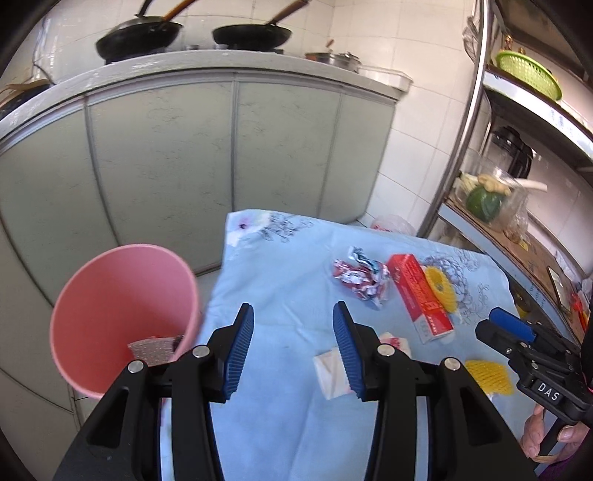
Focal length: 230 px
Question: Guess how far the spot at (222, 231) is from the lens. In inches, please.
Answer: approximately 30.2 in

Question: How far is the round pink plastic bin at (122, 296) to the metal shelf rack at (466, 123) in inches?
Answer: approximately 31.6 in

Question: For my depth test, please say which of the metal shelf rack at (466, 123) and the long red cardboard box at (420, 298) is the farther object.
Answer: the metal shelf rack

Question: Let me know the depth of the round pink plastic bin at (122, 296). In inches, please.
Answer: approximately 11.4 in

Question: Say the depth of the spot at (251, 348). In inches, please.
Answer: approximately 8.3 in

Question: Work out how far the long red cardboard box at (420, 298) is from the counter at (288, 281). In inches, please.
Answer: approximately 6.8 in

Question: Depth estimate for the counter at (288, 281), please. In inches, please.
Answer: approximately 11.2 in

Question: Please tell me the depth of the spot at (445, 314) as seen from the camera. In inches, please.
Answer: approximately 9.6 in

